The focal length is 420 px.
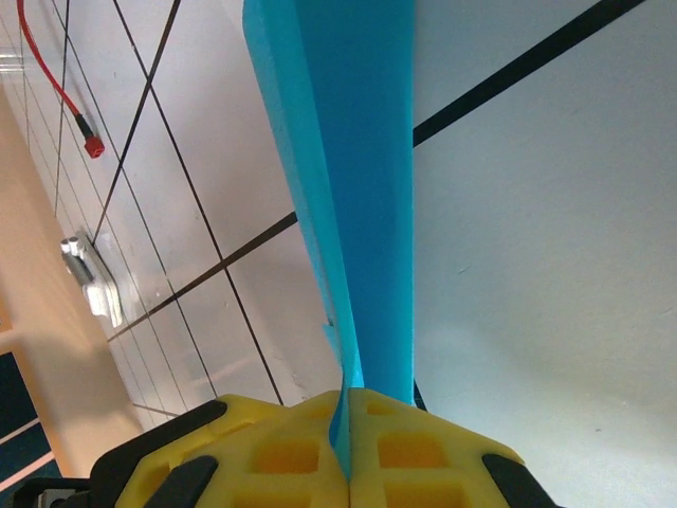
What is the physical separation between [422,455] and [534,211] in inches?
2.08

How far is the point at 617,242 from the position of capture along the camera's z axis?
0.250 feet

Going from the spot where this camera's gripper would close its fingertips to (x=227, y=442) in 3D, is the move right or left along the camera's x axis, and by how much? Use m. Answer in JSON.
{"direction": "left", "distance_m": 0.020}

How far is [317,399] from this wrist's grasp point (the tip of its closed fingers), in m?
0.012

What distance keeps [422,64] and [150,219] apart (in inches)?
9.26

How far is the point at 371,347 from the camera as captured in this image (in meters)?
0.119

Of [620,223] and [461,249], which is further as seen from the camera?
[461,249]

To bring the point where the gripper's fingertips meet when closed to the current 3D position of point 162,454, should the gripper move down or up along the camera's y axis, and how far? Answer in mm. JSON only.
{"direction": "down", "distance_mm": 18}

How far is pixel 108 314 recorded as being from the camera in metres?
0.449

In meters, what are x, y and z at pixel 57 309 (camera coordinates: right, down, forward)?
(-0.435, 0.079, 0.642)

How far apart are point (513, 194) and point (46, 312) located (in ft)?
2.416

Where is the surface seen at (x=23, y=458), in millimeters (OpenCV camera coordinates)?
(-444, 283, 584)

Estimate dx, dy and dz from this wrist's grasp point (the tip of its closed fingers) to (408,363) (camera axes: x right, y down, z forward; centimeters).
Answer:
(1.8, -0.5, 2.6)

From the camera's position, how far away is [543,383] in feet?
0.316

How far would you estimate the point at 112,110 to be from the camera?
26.8cm

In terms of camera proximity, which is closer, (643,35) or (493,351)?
(643,35)

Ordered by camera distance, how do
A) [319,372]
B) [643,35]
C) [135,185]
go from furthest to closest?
[135,185], [319,372], [643,35]

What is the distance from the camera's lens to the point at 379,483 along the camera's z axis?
0.187 ft

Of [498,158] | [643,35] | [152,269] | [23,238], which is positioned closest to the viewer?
[643,35]

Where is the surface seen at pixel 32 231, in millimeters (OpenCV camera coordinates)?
(-478, -42, 646)

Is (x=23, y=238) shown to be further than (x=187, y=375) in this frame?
Yes

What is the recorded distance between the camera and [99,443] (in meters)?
0.633

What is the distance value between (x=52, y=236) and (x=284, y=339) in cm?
64.2

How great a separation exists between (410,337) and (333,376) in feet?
0.193

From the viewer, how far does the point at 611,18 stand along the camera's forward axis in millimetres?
67

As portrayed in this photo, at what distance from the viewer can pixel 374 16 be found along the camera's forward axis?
9.4 cm

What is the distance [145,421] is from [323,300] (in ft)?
1.796
